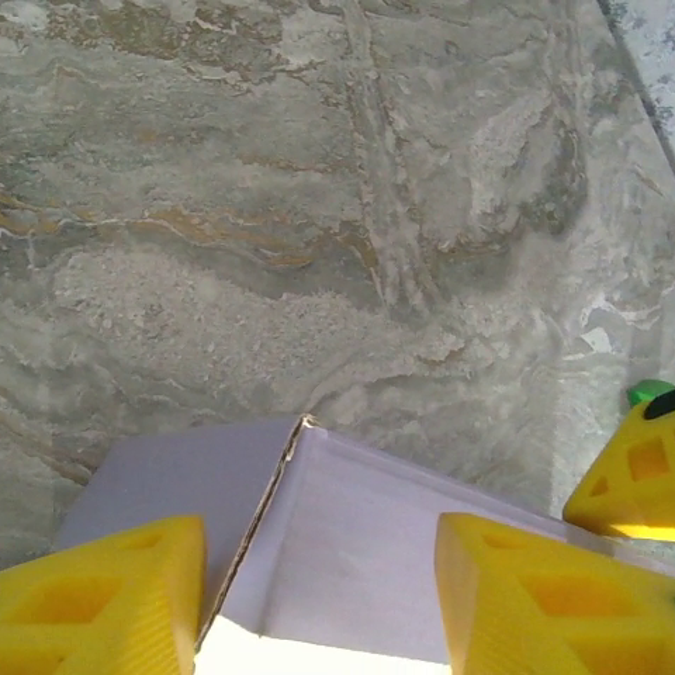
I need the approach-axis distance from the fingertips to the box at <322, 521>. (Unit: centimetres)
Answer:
0.8
